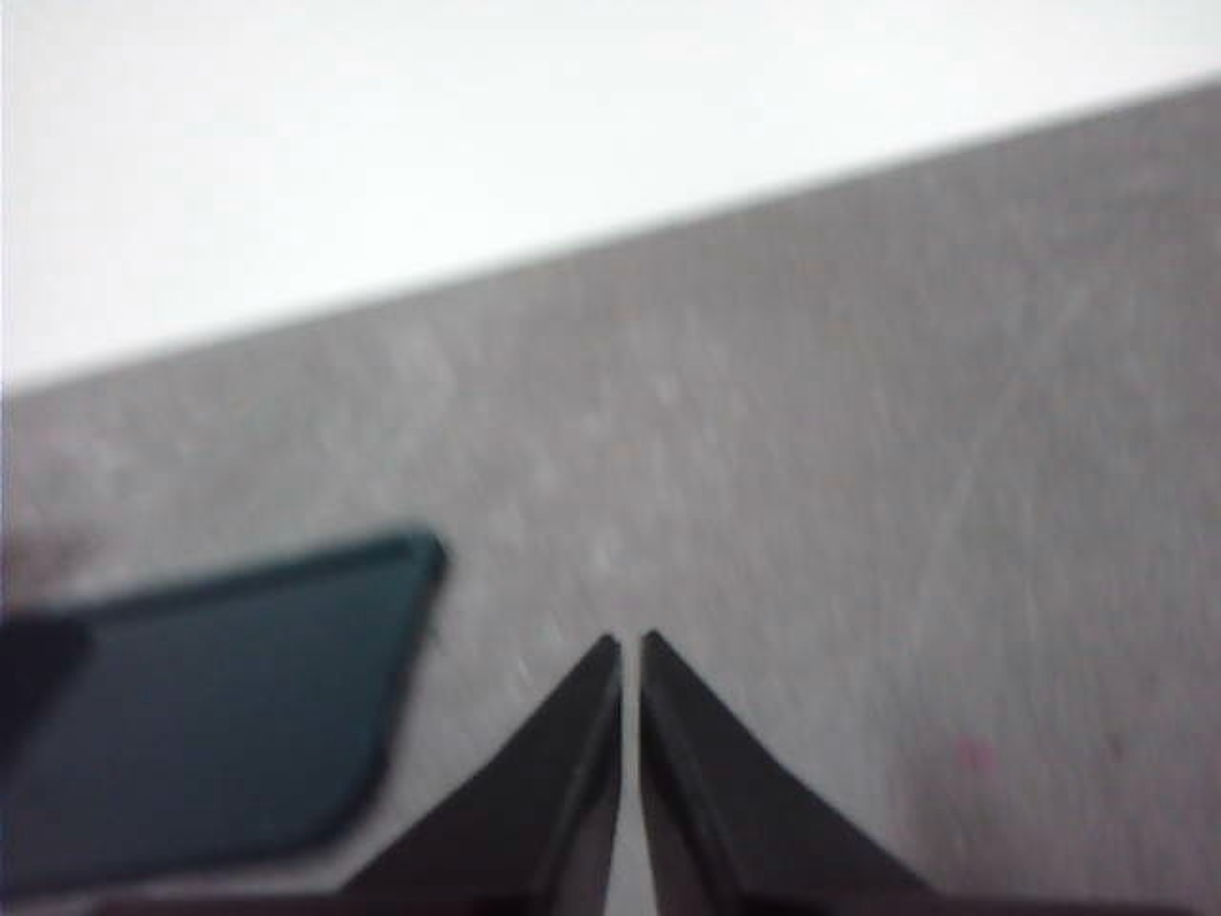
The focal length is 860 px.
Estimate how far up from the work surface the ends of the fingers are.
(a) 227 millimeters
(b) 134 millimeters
(b) 134 millimeters
